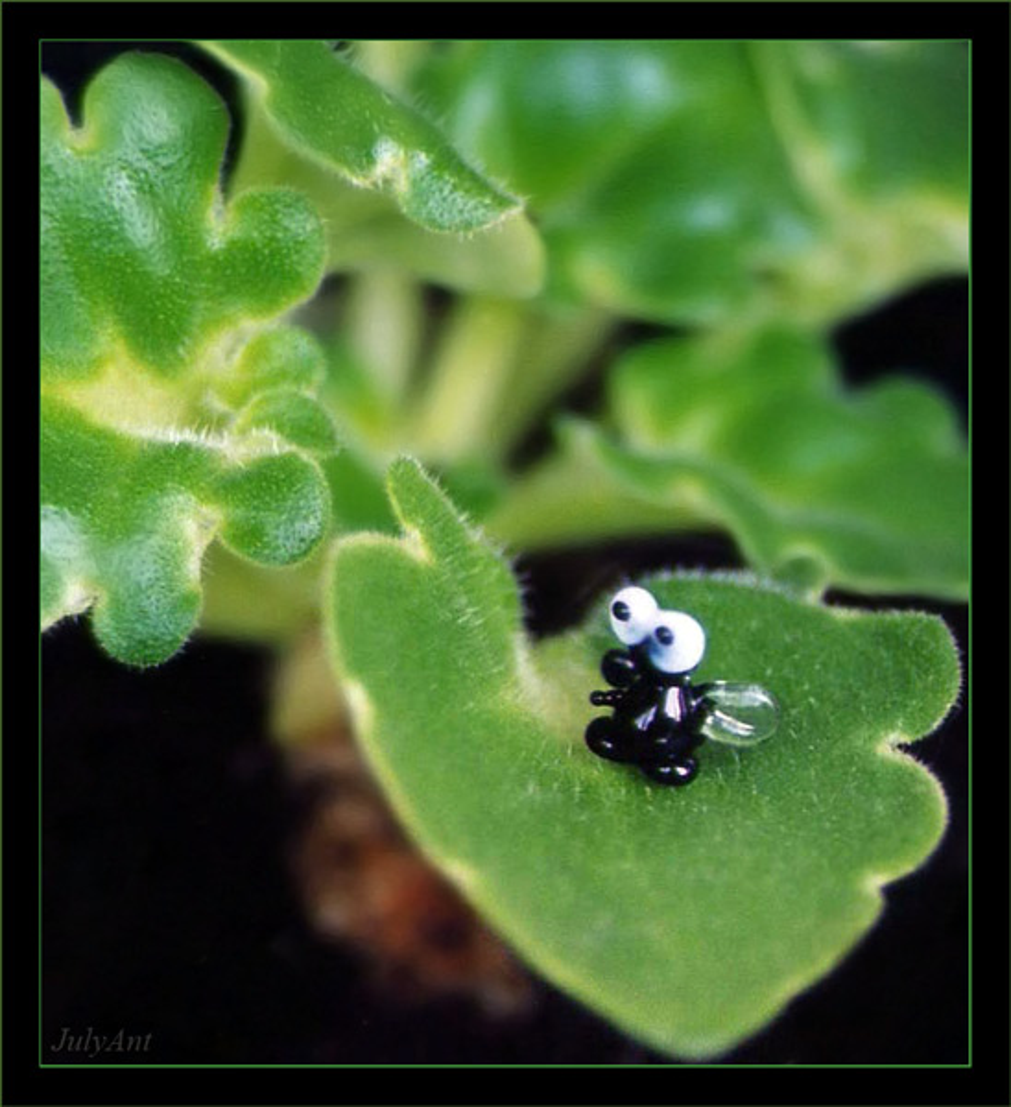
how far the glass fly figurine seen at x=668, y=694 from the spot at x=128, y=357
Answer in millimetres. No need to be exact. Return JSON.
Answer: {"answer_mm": 42}
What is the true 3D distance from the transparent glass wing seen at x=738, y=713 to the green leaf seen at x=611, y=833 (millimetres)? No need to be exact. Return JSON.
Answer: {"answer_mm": 12}
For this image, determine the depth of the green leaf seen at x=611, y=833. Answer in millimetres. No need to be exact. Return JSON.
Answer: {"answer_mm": 118}
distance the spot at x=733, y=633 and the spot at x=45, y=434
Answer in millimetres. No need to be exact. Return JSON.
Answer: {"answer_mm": 44}
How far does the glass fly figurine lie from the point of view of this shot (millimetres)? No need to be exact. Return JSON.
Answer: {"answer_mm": 125}
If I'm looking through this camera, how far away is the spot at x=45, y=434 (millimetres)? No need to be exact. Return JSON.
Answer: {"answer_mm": 131}
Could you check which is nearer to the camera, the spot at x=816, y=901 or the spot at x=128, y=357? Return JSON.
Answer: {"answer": "spot at x=816, y=901"}
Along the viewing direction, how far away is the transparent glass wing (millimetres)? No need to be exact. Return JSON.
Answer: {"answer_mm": 126}
